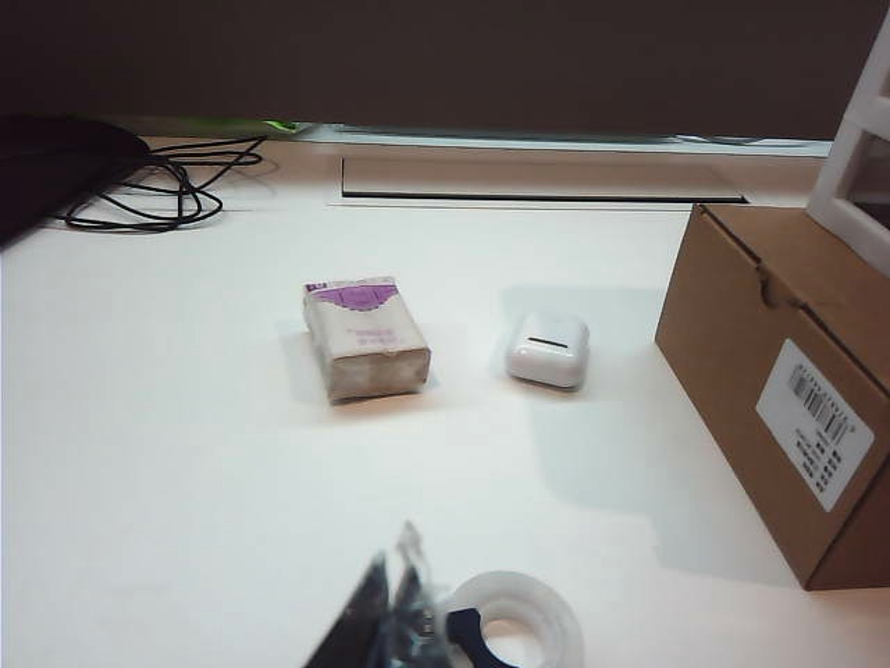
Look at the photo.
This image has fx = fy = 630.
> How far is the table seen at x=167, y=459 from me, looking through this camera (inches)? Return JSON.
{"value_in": 11.2}
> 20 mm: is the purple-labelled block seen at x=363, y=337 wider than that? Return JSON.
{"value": true}
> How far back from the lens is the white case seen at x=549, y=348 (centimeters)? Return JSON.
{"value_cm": 33.3}
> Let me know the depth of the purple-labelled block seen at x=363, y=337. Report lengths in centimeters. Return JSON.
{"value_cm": 31.7}
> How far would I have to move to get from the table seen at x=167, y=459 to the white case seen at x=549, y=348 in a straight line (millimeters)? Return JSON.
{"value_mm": 192}
